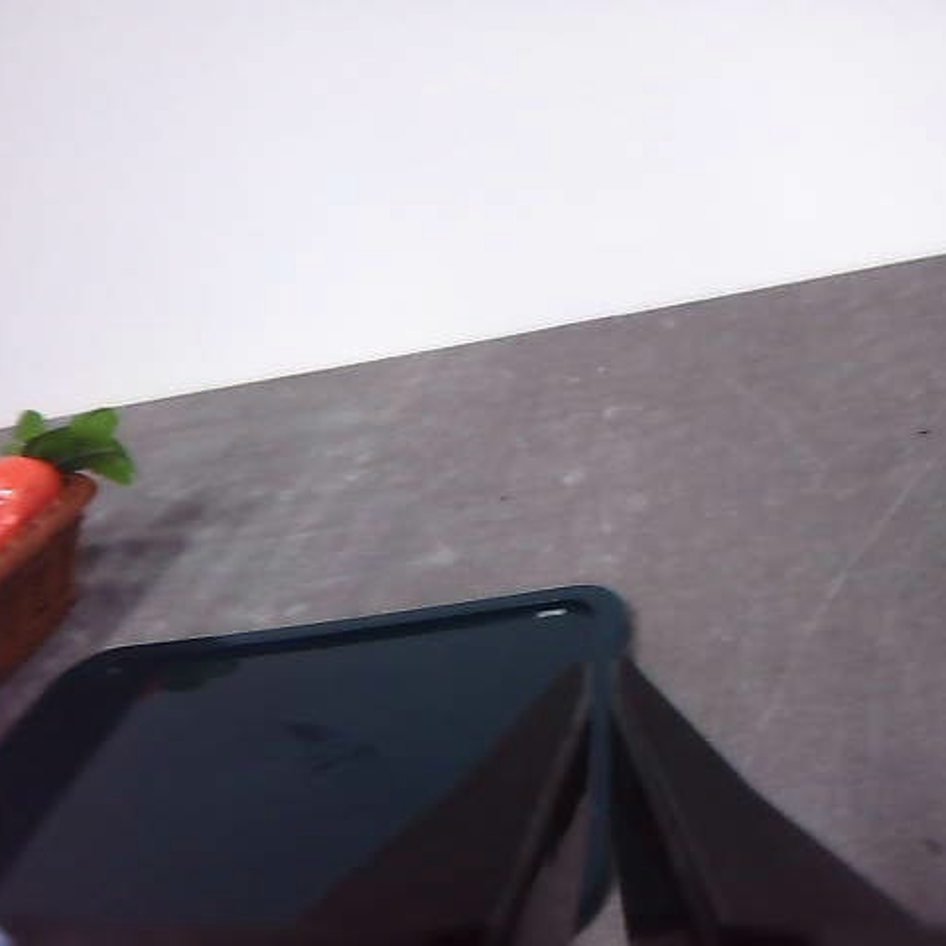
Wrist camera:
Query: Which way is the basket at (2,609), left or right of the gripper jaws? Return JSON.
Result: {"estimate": "left"}
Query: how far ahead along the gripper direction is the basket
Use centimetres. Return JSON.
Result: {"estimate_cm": 27.0}
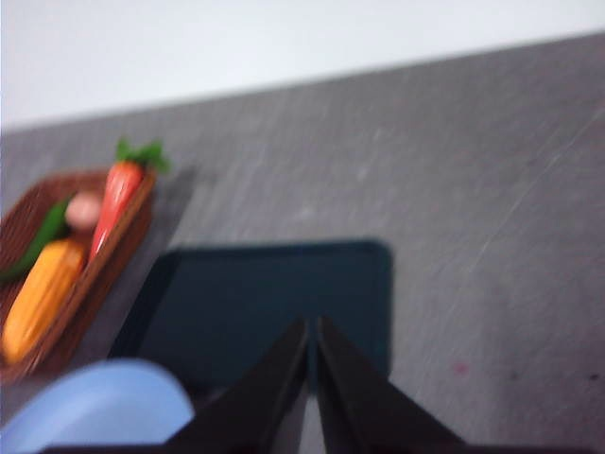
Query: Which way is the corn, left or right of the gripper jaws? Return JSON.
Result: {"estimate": "left"}
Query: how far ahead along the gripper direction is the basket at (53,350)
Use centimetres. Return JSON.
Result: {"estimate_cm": 22.9}
